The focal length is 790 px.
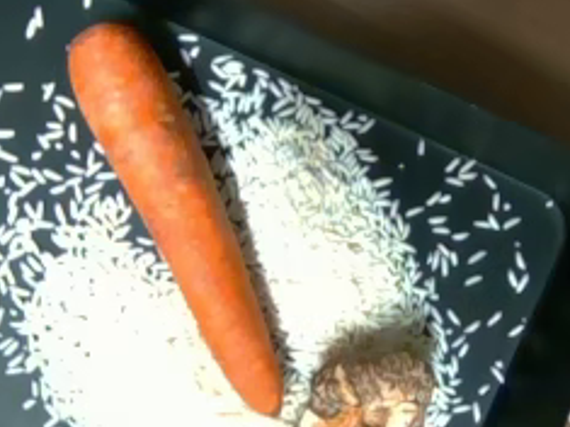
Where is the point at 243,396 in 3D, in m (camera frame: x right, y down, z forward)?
(-0.013, 0.060, 0.260)

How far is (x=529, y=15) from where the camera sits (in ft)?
0.900

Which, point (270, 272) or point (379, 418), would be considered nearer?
point (379, 418)

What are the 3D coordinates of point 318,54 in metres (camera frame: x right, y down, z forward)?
(0.011, -0.051, 0.254)

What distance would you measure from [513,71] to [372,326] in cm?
10.3

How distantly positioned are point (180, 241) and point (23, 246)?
59 mm

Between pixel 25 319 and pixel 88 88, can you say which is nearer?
pixel 88 88

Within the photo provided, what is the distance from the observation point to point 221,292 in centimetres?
25.4

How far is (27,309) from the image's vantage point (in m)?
0.274

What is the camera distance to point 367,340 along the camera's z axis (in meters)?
0.272

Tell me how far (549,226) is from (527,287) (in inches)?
0.90

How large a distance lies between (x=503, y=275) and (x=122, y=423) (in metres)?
0.140

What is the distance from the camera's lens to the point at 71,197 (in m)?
0.274

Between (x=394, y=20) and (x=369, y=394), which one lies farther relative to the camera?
(x=394, y=20)

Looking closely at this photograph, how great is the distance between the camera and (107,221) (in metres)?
0.273

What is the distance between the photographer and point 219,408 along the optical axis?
0.273m

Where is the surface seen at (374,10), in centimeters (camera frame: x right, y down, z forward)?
(3.2, -7.1, 27.5)

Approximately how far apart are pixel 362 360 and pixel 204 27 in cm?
12.2

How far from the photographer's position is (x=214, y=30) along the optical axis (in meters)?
0.265

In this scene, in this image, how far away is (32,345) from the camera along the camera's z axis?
27.4 centimetres

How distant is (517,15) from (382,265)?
10.2 cm
